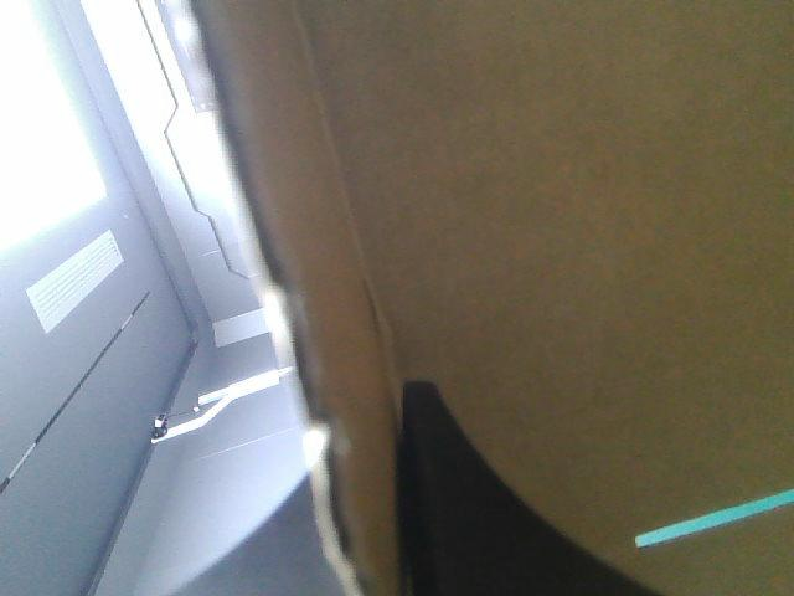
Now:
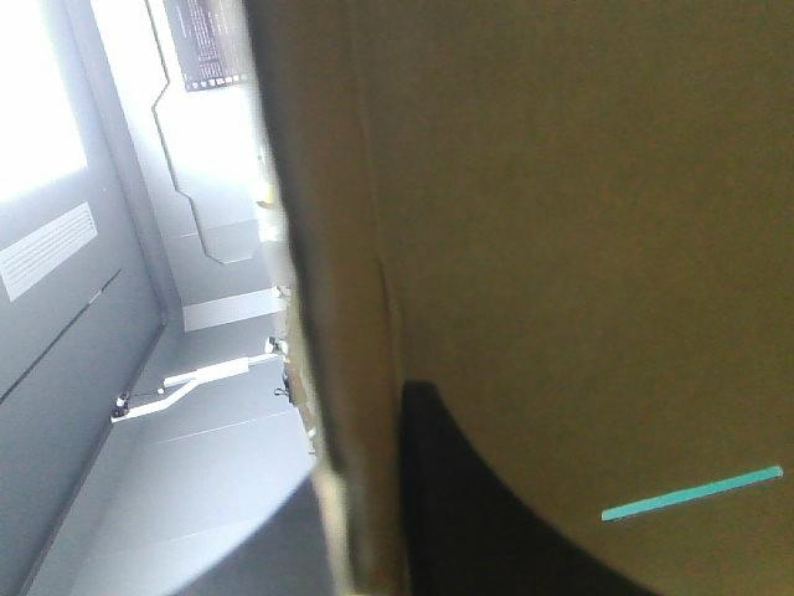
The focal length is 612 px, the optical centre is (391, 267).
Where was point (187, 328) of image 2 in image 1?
[218, 344]
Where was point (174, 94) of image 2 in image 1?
[183, 117]
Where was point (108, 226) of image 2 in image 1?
[133, 251]
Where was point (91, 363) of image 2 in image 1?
[128, 386]
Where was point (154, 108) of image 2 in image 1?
[166, 132]
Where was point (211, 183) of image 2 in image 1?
[228, 200]
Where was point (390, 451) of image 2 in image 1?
on the gripper
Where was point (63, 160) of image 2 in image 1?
[84, 192]
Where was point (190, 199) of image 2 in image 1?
[209, 217]
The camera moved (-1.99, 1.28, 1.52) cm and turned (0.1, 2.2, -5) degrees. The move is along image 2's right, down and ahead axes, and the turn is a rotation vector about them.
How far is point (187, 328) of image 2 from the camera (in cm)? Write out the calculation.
Same point in image 1: (218, 344)
Lens distortion: small
Without the rotation = (218, 344) rotated by (-0.1, -2.2, 5) degrees = (186, 329)
Parallax in x = 186 - 187 = -1 px, too small to triangulate
Depth by eye ~ 456.1 cm
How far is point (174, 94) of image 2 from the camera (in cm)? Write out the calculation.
Same point in image 1: (183, 117)
Lens distortion: small
Without the rotation = (183, 117) rotated by (-0.1, -2.2, 5) degrees = (171, 97)
Parallax in x = 171 - 174 = -3 px, too small to triangulate
Depth by eye ~ 387.1 cm
